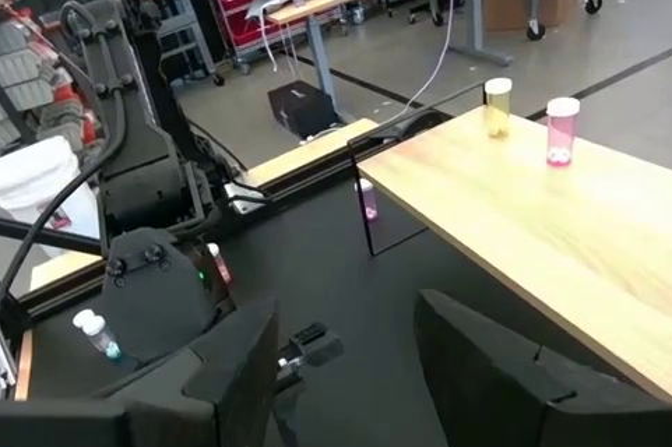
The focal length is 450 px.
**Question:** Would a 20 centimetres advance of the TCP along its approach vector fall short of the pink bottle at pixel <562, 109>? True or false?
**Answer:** True

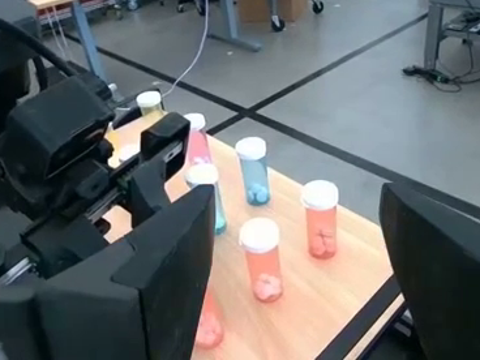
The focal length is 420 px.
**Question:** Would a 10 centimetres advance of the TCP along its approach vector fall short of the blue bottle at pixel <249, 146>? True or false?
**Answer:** True

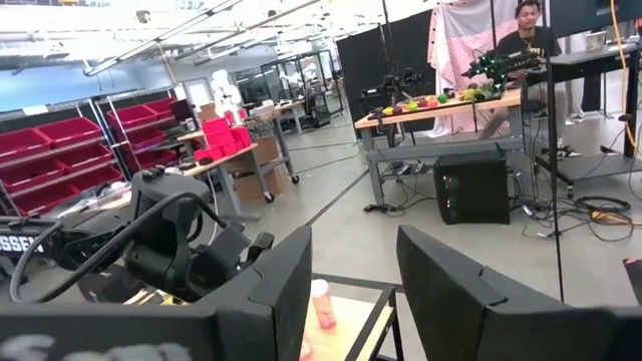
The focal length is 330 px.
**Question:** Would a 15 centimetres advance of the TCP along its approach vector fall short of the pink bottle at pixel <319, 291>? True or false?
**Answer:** True

